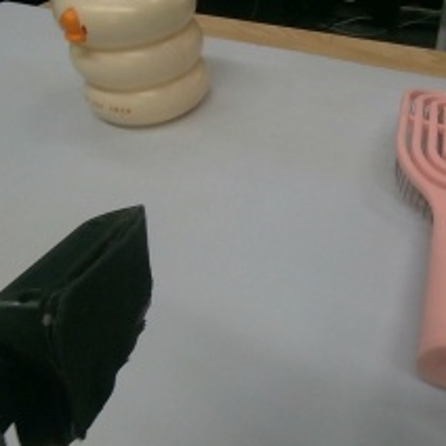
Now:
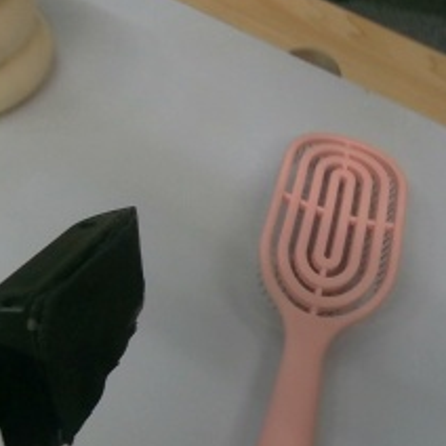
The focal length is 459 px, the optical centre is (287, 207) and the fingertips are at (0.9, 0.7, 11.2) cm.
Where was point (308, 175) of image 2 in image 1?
[425, 107]
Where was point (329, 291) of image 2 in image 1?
out of view
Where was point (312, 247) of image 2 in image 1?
[441, 147]
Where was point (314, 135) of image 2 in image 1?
[422, 90]
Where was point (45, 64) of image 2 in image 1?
[203, 88]
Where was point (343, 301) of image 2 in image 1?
out of view
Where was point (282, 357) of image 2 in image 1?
[433, 228]
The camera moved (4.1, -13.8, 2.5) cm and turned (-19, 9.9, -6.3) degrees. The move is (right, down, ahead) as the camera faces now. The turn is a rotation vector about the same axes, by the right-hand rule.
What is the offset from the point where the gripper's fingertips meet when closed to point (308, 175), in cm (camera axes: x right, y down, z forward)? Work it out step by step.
Match in image 1: (425, 107)
Lens distortion: small
Corrected for the turn = (425, 107) rotated by (19, -9.9, 6.3) degrees = (374, -50)
Parallax in y = -50 - 175 = -225 px
Pixels from centre = -50 - 207 = -257 px
Depth = (focal length × move down - pixels from centre × move ahead) / parallax = (459 × (-13.8) - (-257) × 2.5) / (-225) = (-6334.2 - (-642.5)) / (-225) = -5691.7 / (-225) = 25.3 cm
Right of the camera = (x - centre x) × depth / focal length = (308 - 287) × 25.3 / 459 = 1.2 cm
Down from the camera = (y - centre y) × depth / focal length = (175 - 207) × 25.3 / 459 = -1.8 cm
Offset = (right, down, depth) - fingertips = (1.2, -1.8, 25.3) - (0.9, 0.7, 11.2) = (0.3, -2.5, 14.1) cm
Is that point where the fingertips would close? no
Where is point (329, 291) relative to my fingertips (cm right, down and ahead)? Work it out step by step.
Match in image 1: out of view, so can't triangulate
Estimated depth ≈ 23.3 cm
Right of the camera = (x - centre x) × depth / focal length = (329 - 287) × 23.3 / 459 = 2.1 cm
Down from the camera = (y - centre y) × depth / focal length = (291 - 207) × 23.3 / 459 = 4.3 cm
Offset = (right, down, depth) - fingertips = (2.1, 4.3, 23.3) - (0.9, 0.7, 11.2) = (1.2, 3.6, 12.1) cm
Is that point where the fingertips would close? no
